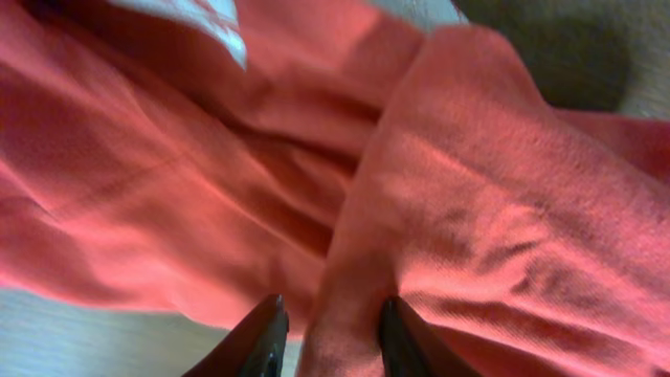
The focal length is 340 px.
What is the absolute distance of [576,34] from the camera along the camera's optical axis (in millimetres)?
115

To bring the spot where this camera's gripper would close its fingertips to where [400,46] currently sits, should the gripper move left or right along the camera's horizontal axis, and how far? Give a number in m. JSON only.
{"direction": "right", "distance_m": 0.021}

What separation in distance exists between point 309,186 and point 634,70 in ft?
0.41

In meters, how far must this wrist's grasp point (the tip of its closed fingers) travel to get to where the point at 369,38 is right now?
0.08

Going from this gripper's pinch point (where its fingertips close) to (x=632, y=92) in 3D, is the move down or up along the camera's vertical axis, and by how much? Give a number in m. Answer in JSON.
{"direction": "up", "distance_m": 0.070}

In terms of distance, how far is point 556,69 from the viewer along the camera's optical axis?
120mm

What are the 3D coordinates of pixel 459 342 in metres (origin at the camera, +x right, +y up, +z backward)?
(0.045, -0.055, -0.119)

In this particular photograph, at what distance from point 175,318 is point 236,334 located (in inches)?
4.64

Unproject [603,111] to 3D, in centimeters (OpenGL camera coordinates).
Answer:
(10.2, 2.9, -12.7)

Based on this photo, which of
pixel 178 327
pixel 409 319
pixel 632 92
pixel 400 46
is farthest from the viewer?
pixel 178 327

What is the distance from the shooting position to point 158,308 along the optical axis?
0.15m

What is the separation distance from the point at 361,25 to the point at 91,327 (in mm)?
186

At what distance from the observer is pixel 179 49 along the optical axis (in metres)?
0.11

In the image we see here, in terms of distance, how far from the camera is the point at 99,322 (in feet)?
0.54

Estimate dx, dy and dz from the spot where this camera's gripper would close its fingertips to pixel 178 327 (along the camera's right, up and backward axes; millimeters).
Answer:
(-76, -35, -73)

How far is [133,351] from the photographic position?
175mm

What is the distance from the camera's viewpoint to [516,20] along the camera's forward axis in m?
0.11

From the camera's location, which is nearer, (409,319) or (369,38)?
(409,319)

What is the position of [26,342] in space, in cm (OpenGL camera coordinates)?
(-15.4, -7.9, -17.1)

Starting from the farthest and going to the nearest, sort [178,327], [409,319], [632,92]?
[178,327] → [632,92] → [409,319]

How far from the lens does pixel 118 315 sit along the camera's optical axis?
0.16 metres

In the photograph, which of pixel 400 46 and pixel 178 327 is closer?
pixel 400 46

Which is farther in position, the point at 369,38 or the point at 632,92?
the point at 632,92

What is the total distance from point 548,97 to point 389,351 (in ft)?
0.35

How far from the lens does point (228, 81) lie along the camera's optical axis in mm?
115
